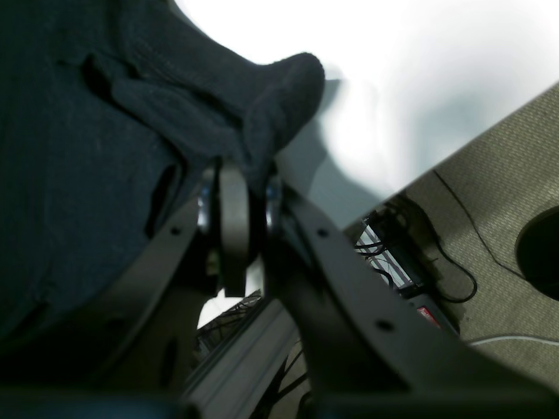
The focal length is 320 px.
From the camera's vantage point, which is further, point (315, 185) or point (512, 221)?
point (512, 221)

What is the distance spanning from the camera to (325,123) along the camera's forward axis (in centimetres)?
12.8

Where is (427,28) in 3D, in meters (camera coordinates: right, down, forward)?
(0.047, -0.058, 0.107)

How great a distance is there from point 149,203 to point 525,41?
0.150 meters

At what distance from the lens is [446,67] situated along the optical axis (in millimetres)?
109

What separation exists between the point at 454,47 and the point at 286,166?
0.069m

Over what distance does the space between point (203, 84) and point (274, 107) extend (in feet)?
0.125

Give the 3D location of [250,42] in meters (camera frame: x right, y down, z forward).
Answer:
(-0.012, -0.067, 0.127)

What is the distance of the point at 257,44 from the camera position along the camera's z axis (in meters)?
0.127

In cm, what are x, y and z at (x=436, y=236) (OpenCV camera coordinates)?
(36.5, 6.4, 79.6)

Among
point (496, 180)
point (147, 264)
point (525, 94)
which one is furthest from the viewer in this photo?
point (496, 180)

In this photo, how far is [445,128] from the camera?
0.373 feet

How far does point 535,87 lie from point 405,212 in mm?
743

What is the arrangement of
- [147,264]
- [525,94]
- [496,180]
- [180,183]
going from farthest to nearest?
[496,180] > [180,183] > [525,94] > [147,264]

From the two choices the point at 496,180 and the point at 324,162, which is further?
the point at 496,180

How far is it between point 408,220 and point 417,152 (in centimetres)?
73.9

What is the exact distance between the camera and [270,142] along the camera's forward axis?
105 millimetres

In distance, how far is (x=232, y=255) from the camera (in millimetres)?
92

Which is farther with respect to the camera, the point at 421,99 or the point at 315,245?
the point at 421,99

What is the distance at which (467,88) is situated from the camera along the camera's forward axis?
108 millimetres

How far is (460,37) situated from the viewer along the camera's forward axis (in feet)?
0.344

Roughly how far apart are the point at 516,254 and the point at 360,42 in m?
0.808

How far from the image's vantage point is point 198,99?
0.414 ft
